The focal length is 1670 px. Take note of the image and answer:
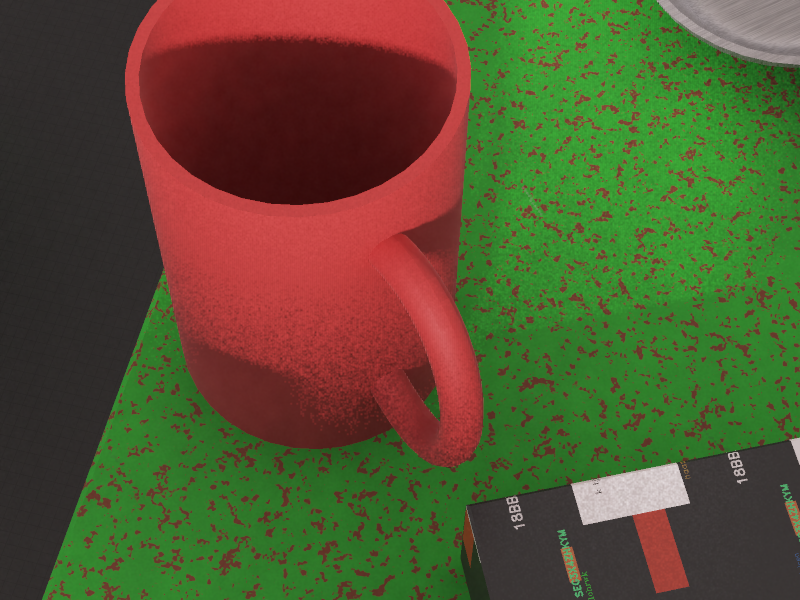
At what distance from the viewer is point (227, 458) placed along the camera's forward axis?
0.443m

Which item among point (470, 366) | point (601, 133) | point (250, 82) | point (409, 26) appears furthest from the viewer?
point (601, 133)

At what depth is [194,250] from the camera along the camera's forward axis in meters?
0.372

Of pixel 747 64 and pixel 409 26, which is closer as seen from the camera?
pixel 409 26

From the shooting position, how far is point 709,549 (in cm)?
39.2

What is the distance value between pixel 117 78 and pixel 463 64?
49.99 inches

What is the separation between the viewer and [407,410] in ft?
1.362

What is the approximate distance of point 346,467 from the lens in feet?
1.449

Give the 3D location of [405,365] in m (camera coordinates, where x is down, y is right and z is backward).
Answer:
(0.016, 0.001, -0.421)

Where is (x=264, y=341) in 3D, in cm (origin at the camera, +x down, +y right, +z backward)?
(1.0, -3.2, -39.5)

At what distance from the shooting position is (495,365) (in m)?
0.457

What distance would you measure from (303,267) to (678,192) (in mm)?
162

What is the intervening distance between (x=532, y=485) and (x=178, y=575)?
3.73 inches

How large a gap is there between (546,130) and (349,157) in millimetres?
74

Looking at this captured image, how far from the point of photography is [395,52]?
402 millimetres

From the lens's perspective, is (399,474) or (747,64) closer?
(399,474)

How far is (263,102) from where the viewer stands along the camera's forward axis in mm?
427
